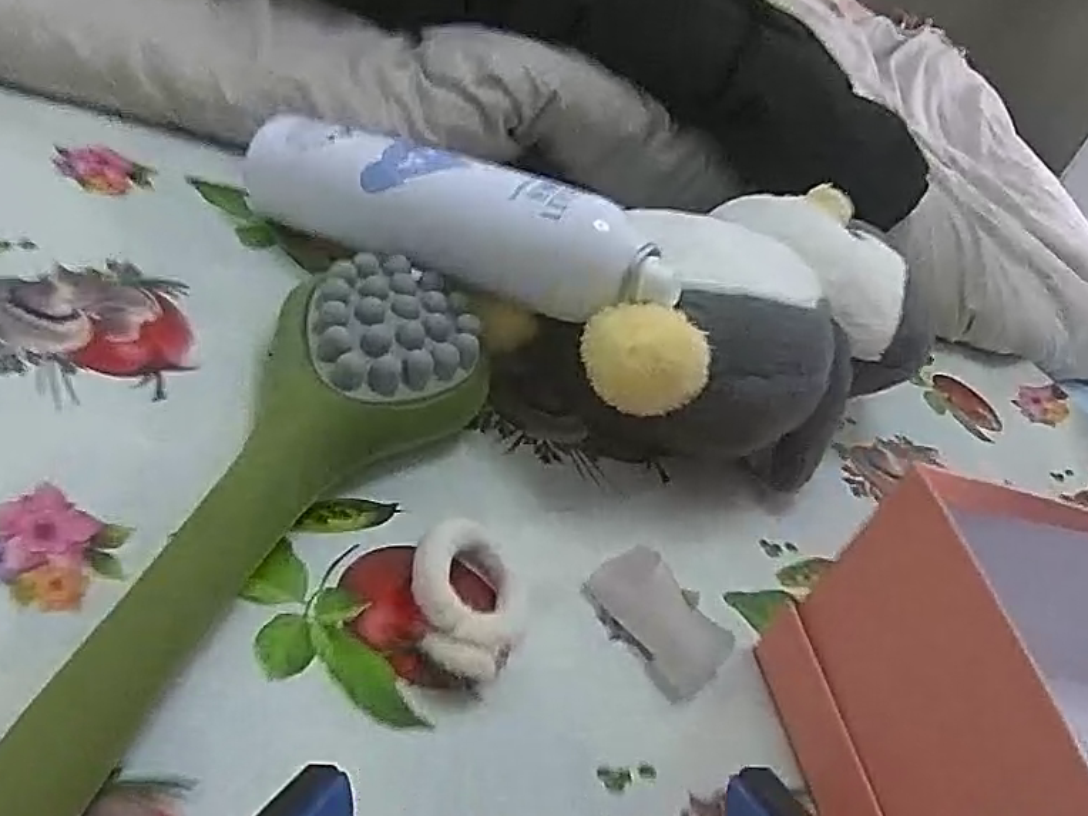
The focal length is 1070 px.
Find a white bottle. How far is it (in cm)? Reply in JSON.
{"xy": [442, 212], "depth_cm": 47.5}
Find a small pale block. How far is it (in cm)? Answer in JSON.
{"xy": [665, 625], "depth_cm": 44.5}
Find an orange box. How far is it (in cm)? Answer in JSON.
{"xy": [912, 702], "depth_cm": 39.5}
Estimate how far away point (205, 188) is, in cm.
54.7
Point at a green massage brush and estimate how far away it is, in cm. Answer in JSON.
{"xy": [245, 533], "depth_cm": 37.4}
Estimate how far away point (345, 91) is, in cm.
60.0
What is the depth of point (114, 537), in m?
0.372
